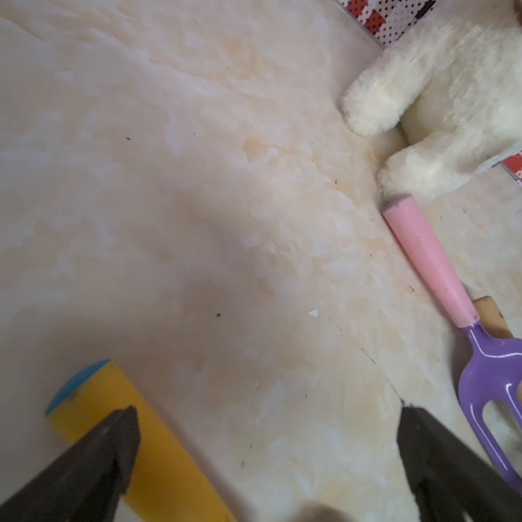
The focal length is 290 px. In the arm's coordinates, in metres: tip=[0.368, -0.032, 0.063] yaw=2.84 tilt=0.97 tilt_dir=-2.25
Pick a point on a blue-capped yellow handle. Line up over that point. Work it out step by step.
Blue-capped yellow handle: at (169, 465)
Where the gripper would land: (214, 414)
Gap right in the image ≈ -0.022 m
Gap up in the image ≈ -0.014 m
Image right, in the arm's axes = (cos(yaw), sin(yaw)) = (cos(2.84), sin(2.84)) = (-0.955, 0.297)
Image up, in the arm's axes = (-sin(yaw), cos(yaw)) = (-0.297, -0.955)
Move = gap right · image right + gap up · image up = -0.022 · (-0.955, 0.297) + (-0.014) · (-0.297, -0.955) = (0.025, 0.007) m
Goal = tip + move = (0.368, -0.032) + (0.025, 0.007) = (0.393, -0.025) m
Length of the move = √(0.025² + 0.007²) = 0.026 m
Lined up to begin with (within 0.02 m)? 0.026 ≥ 0.02, so no
